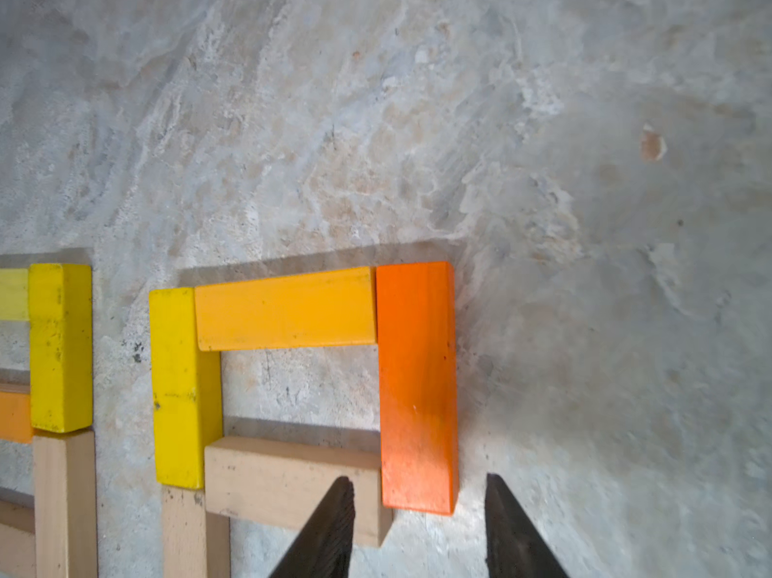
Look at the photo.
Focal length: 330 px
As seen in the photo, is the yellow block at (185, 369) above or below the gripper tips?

above

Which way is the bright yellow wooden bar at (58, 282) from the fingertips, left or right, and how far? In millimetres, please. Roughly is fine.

left 205

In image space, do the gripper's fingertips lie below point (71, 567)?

no

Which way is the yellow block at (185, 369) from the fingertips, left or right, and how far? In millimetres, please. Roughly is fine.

left 112

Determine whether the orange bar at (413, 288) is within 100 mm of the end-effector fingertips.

yes

